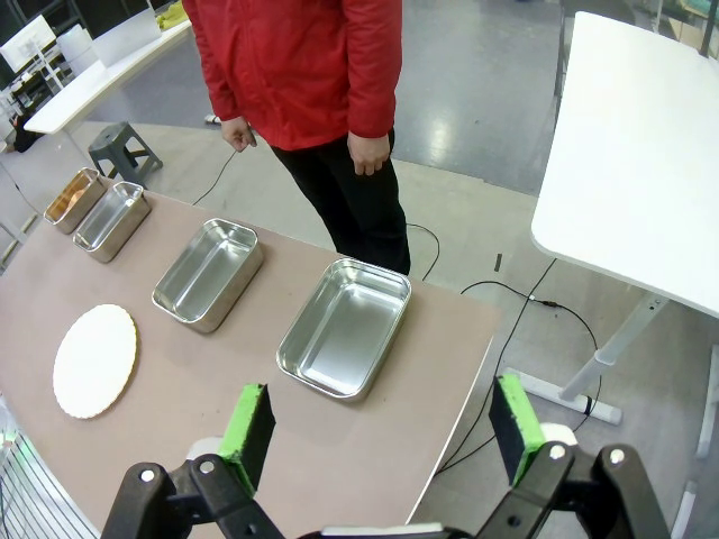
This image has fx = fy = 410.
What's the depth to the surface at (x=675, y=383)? 1.17 metres
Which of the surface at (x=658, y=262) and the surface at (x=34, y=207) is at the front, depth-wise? the surface at (x=658, y=262)
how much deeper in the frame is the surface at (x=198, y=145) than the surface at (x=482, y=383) 1.18 metres
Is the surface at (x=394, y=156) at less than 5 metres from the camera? yep
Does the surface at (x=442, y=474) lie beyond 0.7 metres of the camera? yep
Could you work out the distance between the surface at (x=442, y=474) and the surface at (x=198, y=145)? 2.47 metres
